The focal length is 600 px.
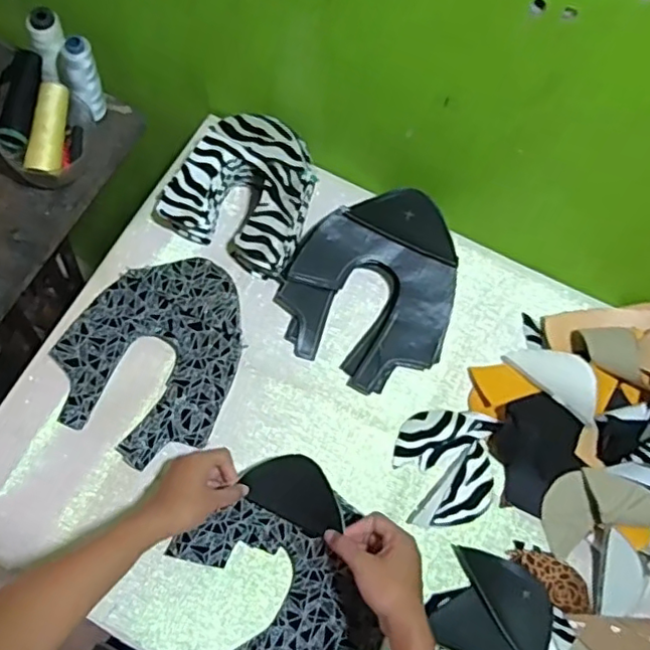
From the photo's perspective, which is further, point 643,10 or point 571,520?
point 571,520

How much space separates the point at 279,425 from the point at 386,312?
0.184 metres

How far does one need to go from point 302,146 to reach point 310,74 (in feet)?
0.253

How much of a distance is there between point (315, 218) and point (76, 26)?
1.296 ft

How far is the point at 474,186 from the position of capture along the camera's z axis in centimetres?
73.0

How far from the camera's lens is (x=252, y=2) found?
0.656 metres

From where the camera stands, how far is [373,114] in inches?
28.00

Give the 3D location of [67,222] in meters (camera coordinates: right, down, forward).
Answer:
(-0.329, -0.130, 0.727)

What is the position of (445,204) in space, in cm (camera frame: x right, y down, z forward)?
(12.9, -13.6, 75.9)

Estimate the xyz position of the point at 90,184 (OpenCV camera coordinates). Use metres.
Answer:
(-0.308, -0.183, 0.752)

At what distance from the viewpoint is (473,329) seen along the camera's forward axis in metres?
0.764

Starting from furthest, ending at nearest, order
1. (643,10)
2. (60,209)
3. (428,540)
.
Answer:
1. (60,209)
2. (428,540)
3. (643,10)

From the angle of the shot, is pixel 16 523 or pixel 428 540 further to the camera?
pixel 428 540

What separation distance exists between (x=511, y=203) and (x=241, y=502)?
43.6 centimetres

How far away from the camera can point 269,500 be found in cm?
61.8

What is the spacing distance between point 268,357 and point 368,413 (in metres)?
0.130

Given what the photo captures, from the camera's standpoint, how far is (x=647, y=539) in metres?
0.683

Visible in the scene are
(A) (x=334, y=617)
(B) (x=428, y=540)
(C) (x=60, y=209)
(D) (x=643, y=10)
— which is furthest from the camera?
(C) (x=60, y=209)

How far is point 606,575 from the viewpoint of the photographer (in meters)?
0.665

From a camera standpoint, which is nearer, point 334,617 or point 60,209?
point 334,617

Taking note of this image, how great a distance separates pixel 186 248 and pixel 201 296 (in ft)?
0.293

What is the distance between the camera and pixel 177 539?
1.930 feet

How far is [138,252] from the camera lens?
728 mm
